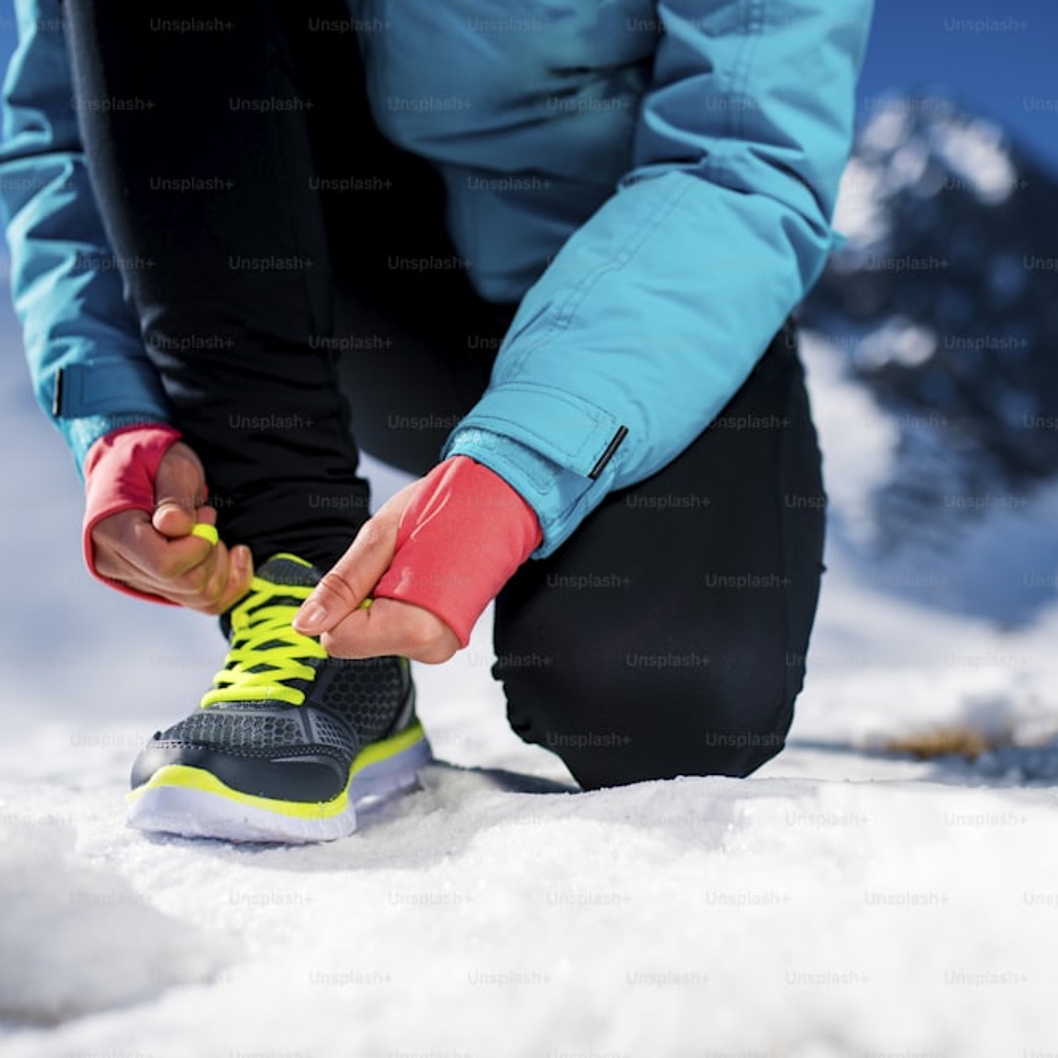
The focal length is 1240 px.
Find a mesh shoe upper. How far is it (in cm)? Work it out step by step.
Position in the image: (285, 701)
Edges: (132, 783), (402, 660)
Size in pixels = sqrt((402 - 132)**2 + (783 - 660)**2) = 297 px
Actual size ~ 16.6 cm
Distance = focal length * actual size / size in pixels = 1240 * 16.6 / 297 = 69.3 cm
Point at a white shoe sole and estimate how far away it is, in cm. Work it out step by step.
Position in the image: (266, 822)
Edges: (129, 825), (415, 780)
Size in pixels = sqrt((415 - 129)**2 + (825 - 780)**2) = 290 px
Actual size ~ 14.8 cm
Distance = focal length * actual size / size in pixels = 1240 * 14.8 / 290 = 63.3 cm
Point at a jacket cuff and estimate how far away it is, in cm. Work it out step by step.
Position in the image: (544, 451)
Edges: (478, 402), (604, 498)
Size in pixels = sqrt((604 - 478)**2 + (498 - 402)**2) = 158 px
Actual size ~ 8.4 cm
Distance = focal length * actual size / size in pixels = 1240 * 8.4 / 158 = 65.9 cm
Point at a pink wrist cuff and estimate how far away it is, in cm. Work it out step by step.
Position in the image: (459, 544)
Edges: (426, 609), (496, 474)
Size in pixels = sqrt((496 - 426)**2 + (609 - 474)**2) = 152 px
Actual size ~ 7.6 cm
Distance = focal length * actual size / size in pixels = 1240 * 7.6 / 152 = 62.0 cm
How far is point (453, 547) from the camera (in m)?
0.61
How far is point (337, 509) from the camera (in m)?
0.77
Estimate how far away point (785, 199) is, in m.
0.77
